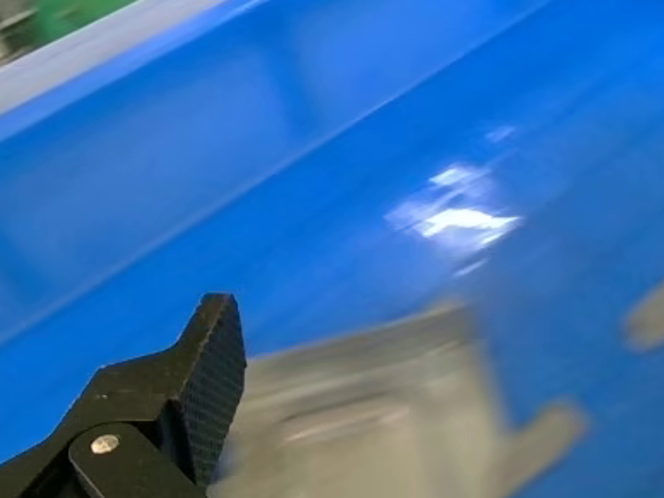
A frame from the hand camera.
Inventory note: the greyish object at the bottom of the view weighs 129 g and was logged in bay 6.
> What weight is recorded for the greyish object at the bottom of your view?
129 g
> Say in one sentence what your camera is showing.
It is a motion-blurred close view of a black gripper finger near a flat greyish object on a glossy blue surface.
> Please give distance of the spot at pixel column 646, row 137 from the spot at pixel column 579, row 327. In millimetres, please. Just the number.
101
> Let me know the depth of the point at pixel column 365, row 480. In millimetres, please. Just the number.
226
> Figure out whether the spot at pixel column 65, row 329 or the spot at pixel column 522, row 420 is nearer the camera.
spot at pixel column 522, row 420
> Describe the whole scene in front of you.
A black gripper finger with a textured pad reaches in from the lower left, over a shiny blue surface with a bright light reflection on it. A blurry, flat greyish-beige object with a raised or recessed shape in it lies at the bottom, and part of another greyish piece shows at the right edge. A pale strip and a patch of green are visible in the top left corner.
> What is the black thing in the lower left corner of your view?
It is a finger of the gripper, with a textured pad.
